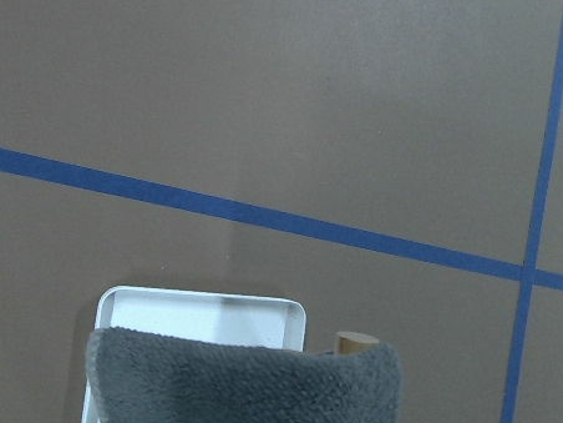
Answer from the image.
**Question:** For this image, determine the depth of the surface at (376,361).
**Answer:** Close to 18.4 centimeters.

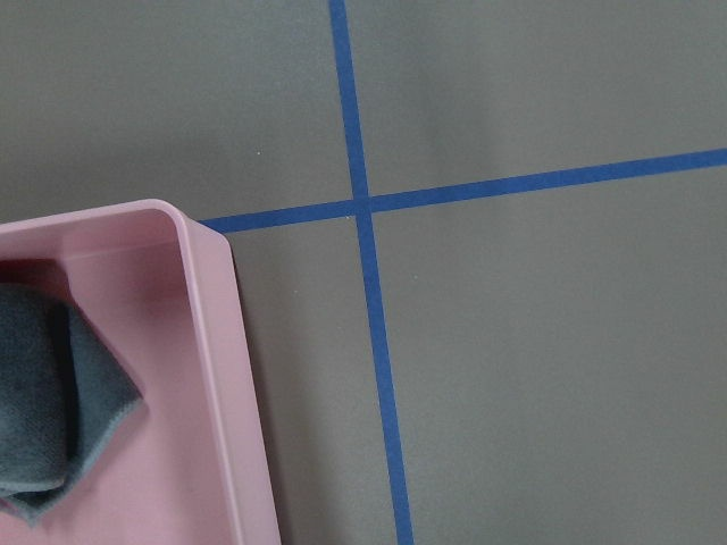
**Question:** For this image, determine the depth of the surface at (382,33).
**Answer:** Close to 32.8 centimeters.

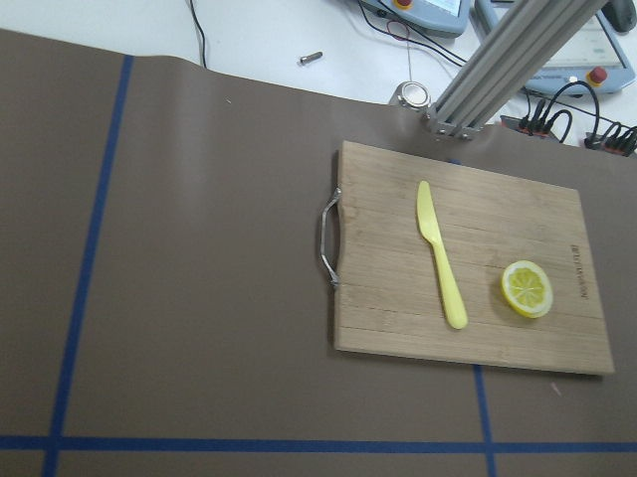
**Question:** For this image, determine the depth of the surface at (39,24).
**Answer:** Close to 62.3 centimeters.

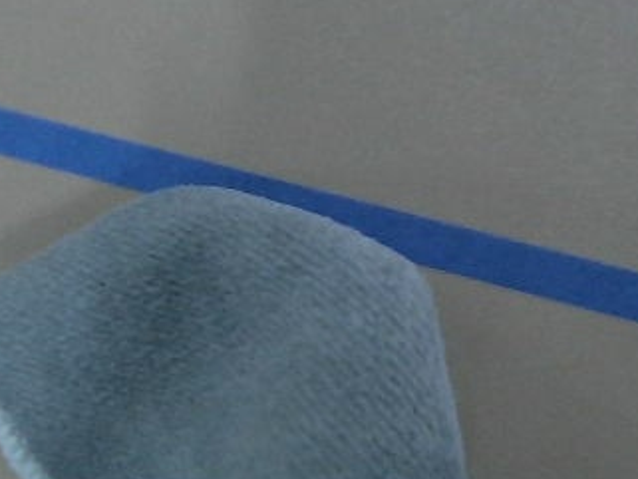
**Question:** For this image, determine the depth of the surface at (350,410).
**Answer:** Close to 16.9 centimeters.

